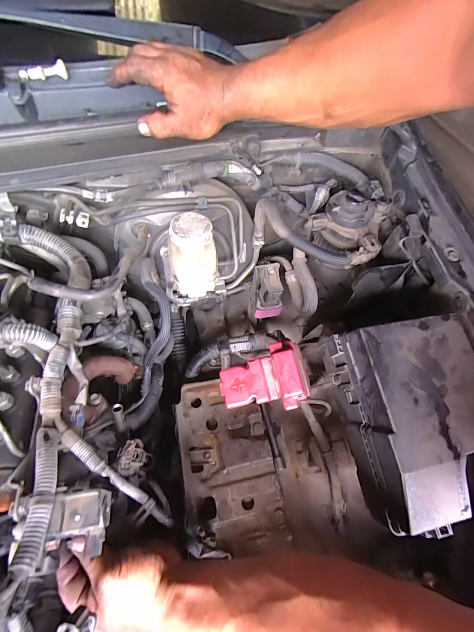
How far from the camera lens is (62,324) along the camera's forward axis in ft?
1.185

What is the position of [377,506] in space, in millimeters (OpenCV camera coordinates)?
(158, 215, 325)

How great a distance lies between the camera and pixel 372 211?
0.429 meters

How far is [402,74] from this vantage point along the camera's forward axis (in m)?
0.247

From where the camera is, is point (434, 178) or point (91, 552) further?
point (434, 178)

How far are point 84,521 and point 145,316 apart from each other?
15.30 inches

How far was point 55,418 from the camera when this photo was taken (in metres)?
0.319

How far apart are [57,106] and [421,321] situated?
506 mm

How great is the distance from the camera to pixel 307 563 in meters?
0.269

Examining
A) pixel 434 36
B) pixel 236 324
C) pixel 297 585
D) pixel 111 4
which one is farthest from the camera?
pixel 236 324

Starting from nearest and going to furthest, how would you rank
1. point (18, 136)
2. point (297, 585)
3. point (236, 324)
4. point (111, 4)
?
point (297, 585) < point (18, 136) < point (111, 4) < point (236, 324)

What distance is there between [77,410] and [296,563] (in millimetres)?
288

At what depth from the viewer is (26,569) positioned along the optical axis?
0.227 meters

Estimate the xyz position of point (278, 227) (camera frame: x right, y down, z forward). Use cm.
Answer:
(5.9, -12.4, 40.4)

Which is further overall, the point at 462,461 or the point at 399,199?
the point at 399,199

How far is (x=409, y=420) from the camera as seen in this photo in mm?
302

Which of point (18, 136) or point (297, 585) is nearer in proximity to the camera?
point (297, 585)

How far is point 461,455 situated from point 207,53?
1.921ft

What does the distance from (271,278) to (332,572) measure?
398mm

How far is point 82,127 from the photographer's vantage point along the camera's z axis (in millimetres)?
328

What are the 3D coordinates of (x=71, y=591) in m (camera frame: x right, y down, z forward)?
(-0.163, 0.272, 0.285)

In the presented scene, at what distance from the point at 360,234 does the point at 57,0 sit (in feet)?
1.610

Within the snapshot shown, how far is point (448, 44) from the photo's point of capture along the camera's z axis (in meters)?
0.219
